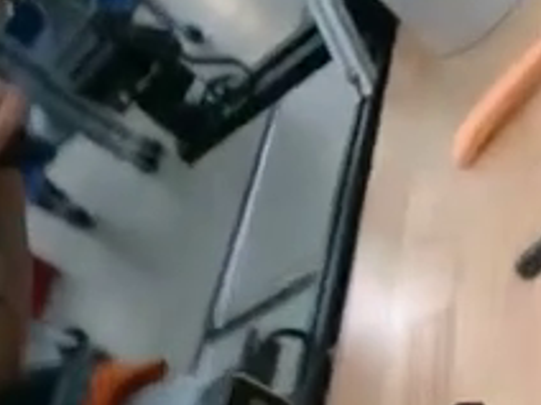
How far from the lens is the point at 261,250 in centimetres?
286.6

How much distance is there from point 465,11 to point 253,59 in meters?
0.338

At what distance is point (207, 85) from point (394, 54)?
259 mm

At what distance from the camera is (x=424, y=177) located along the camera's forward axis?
0.524m

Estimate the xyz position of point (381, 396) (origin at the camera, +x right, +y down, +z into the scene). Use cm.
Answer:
(5.7, 10.0, 42.3)

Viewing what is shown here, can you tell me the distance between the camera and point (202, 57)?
89.9cm

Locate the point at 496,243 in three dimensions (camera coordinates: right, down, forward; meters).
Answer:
(0.118, 0.020, 0.422)

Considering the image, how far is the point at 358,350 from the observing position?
1.535 ft

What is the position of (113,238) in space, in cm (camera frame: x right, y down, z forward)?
(-70.5, 18.1, 420.7)

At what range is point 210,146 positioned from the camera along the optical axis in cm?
92.9

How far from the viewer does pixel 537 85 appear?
1.583 feet

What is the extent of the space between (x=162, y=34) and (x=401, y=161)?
376mm

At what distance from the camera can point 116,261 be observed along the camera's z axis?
3.965 metres

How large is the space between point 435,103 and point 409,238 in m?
0.124

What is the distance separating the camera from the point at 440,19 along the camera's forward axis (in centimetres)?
57.5

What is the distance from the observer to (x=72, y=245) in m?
4.623
